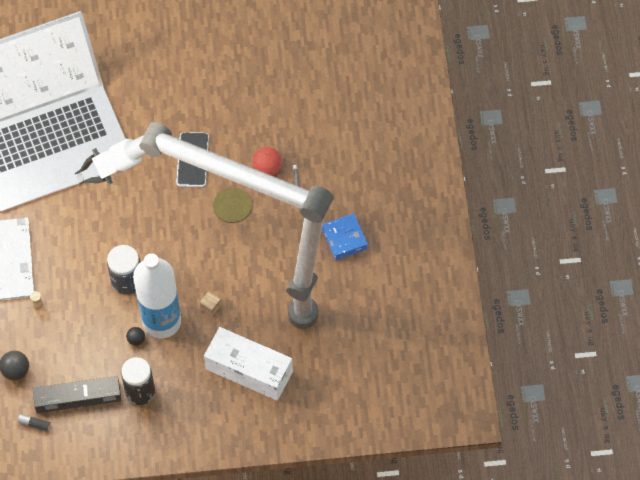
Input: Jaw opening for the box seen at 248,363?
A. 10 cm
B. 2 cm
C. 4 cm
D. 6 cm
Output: A
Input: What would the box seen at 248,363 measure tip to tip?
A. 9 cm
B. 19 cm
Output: B
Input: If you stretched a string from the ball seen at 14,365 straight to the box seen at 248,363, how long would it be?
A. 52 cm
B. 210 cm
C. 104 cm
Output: A
